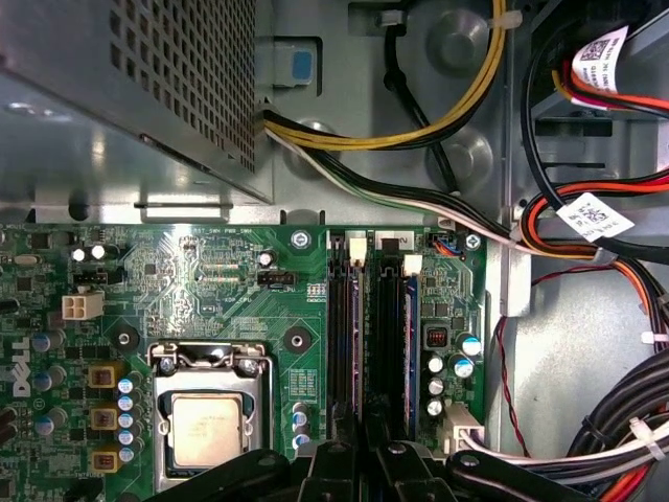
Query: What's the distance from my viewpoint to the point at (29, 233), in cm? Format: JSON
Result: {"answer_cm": 17.8}
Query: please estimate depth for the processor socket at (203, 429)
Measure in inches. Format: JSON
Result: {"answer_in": 6.8}
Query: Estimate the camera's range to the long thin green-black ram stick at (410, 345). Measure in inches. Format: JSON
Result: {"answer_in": 6.2}
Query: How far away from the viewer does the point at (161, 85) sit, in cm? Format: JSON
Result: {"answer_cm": 7.0}
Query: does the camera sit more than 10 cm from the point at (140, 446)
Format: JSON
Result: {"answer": true}
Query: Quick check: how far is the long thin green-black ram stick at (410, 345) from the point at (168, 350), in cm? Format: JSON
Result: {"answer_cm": 10.1}
